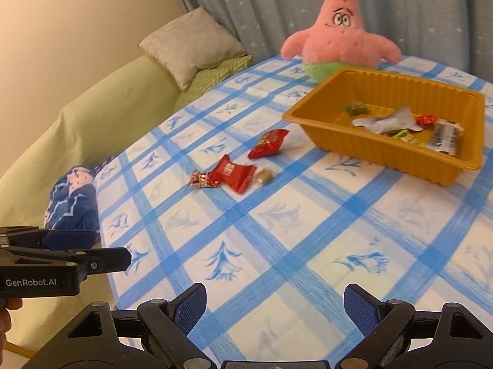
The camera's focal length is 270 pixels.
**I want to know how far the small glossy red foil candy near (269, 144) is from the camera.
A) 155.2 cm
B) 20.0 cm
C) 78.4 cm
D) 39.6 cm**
D

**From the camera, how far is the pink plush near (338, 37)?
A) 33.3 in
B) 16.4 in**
B

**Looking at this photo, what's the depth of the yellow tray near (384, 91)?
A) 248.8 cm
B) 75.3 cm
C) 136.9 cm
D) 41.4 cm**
D

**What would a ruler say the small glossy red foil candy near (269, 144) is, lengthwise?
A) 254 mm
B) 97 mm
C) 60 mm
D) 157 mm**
C

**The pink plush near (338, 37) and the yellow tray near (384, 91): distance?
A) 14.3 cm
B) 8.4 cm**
A

